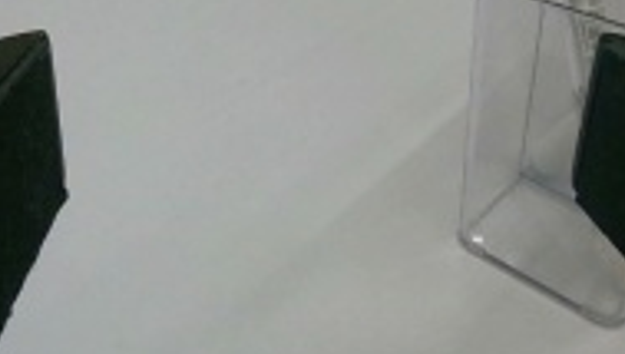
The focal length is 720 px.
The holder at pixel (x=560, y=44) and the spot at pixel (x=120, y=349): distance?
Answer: 6.4 inches
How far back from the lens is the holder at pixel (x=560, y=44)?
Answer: 7.2 inches
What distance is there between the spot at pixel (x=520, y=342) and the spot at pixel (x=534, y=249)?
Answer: 1.4 inches
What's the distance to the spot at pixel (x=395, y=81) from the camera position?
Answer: 13.2 inches
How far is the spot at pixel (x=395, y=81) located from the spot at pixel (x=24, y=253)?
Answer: 10.2 inches
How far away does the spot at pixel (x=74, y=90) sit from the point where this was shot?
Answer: 13.7 inches
